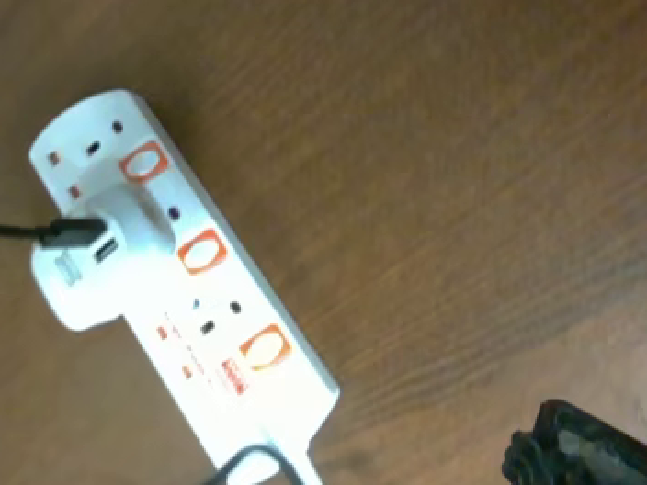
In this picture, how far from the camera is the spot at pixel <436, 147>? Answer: 28.3 centimetres
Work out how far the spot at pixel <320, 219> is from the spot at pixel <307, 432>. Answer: 10.0 centimetres
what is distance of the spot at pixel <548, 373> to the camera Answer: 27.6 centimetres
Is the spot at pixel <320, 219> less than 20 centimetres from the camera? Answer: No
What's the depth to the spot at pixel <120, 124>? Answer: 29.0 centimetres
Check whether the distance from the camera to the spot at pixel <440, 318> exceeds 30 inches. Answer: No
